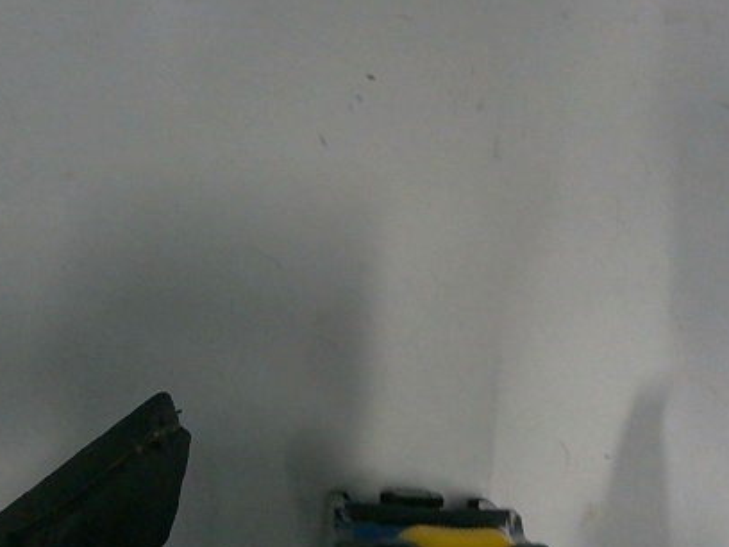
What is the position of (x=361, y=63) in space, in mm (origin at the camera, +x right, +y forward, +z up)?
(0, 130, 38)

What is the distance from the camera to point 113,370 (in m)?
0.122

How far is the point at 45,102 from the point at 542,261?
0.298 ft

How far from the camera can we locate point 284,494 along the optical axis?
12.4cm

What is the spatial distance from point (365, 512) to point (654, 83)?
9.6cm

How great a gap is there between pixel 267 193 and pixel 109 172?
0.087 ft

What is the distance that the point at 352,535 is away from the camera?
0.336 ft

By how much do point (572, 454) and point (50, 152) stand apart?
10.5cm

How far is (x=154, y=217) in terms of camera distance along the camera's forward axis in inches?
4.90

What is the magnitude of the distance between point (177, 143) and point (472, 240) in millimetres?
55

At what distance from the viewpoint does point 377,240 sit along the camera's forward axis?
12.8cm

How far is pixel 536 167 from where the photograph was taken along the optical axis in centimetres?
13.2

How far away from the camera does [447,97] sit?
131 mm

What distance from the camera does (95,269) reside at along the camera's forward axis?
123mm

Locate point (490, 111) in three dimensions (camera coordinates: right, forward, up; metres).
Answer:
(0.023, 0.132, 0.030)

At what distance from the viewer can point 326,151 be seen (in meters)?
0.128

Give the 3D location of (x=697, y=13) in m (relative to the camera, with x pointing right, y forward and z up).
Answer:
(0.066, 0.137, 0.052)

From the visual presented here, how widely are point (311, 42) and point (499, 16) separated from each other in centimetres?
3.6
